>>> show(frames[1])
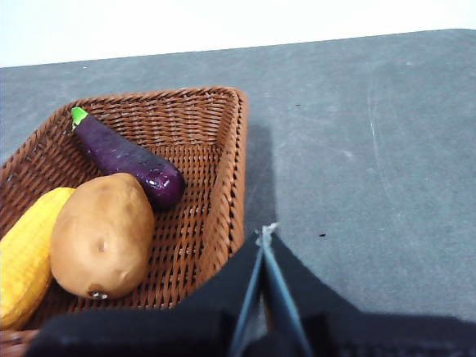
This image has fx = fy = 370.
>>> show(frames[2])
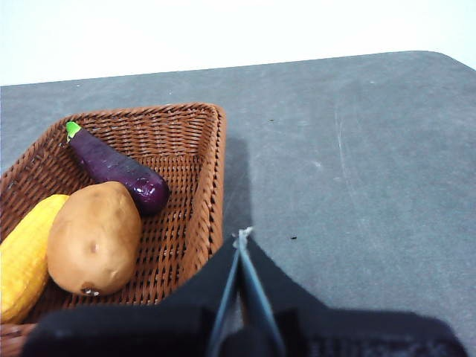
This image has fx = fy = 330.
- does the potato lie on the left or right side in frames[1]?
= left
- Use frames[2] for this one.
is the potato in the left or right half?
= left
